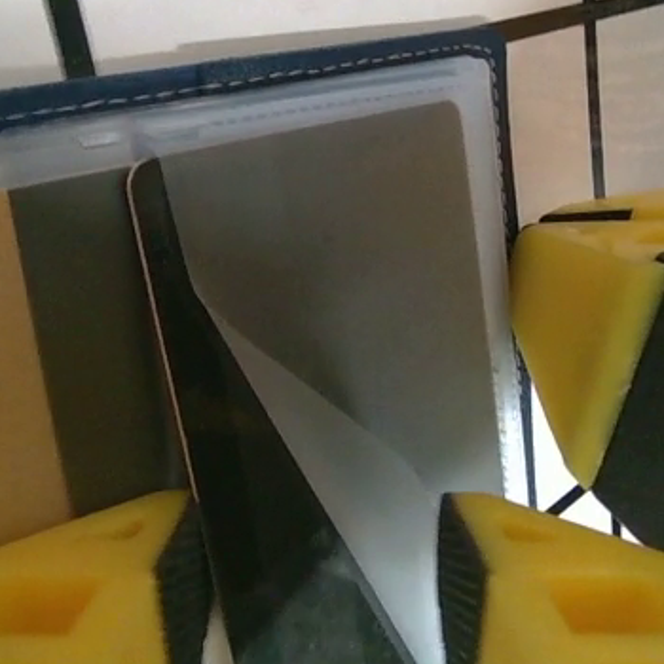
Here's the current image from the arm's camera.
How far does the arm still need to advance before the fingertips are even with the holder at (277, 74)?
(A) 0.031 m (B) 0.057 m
(A)
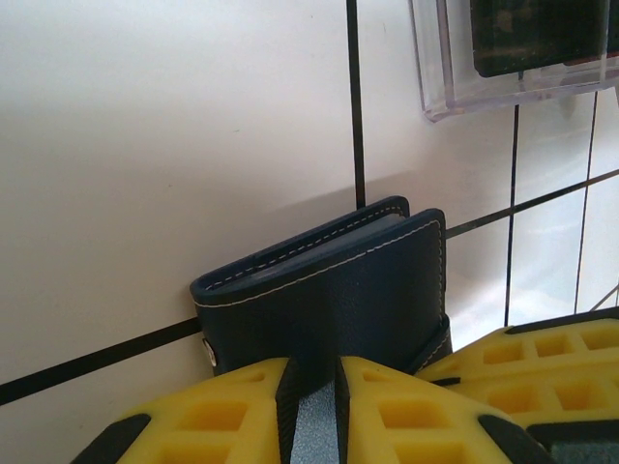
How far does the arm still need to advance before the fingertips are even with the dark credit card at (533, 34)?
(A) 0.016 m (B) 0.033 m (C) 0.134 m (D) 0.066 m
(D)
